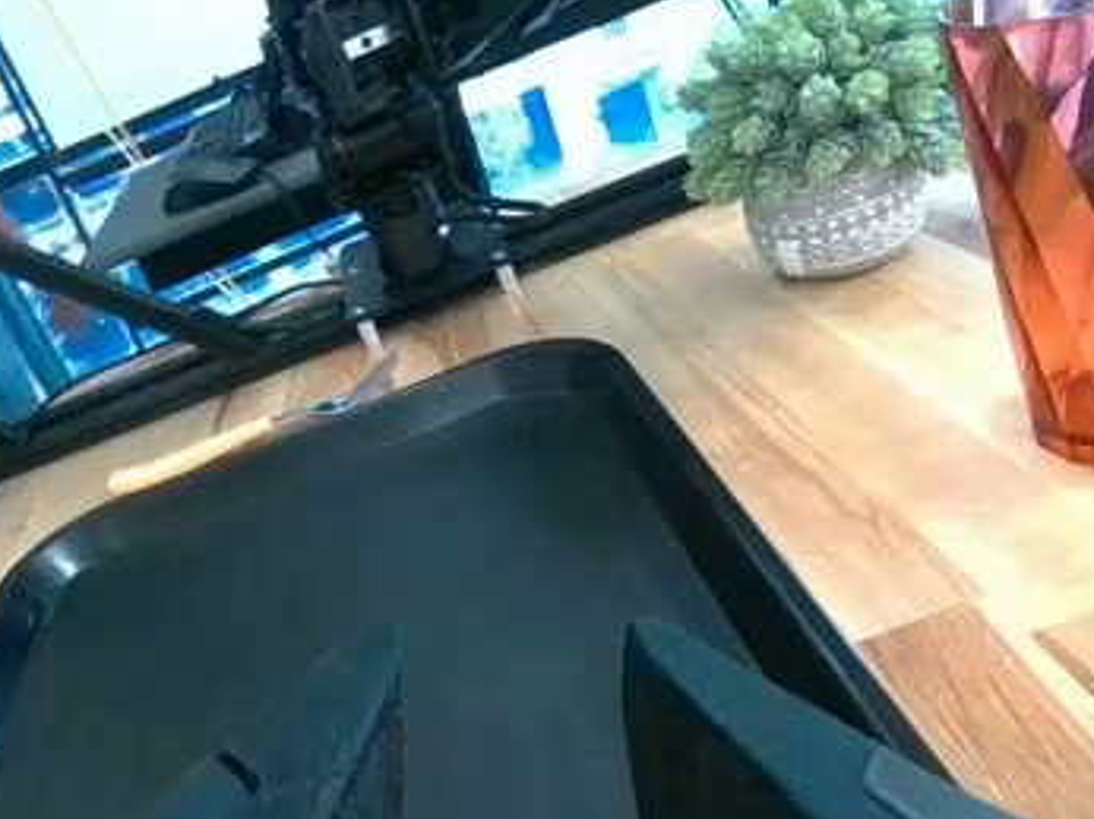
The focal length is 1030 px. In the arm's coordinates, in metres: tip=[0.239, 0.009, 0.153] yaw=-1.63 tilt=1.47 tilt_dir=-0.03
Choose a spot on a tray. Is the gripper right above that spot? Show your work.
Tray: pixel (349, 583)
Spot straight below the gripper: below the picture
Gap right in the picture ~ -0.107 m
Gap up in the picture ~ 0.311 m
Picture right, in the arm's axes = (cos(yaw), sin(yaw)) = (cos(-1.63), sin(-1.63)) = (-0.059, -0.998)
Picture up, in the arm's axes = (-sin(yaw), cos(yaw)) = (0.998, -0.059)
Move = gap right * picture right + gap up * picture up = -0.107 * (-0.059, -0.998) + 0.311 * (0.998, -0.059) = (0.317, 0.088) m
Target = tip + move = (0.239, 0.009) + (0.317, 0.088) = (0.556, 0.097) m
Length of the move = sqrt(0.317**2 + 0.088**2) = 0.329 m
Lined up (within 0.02 m)? 0.329 >= 0.02, so no
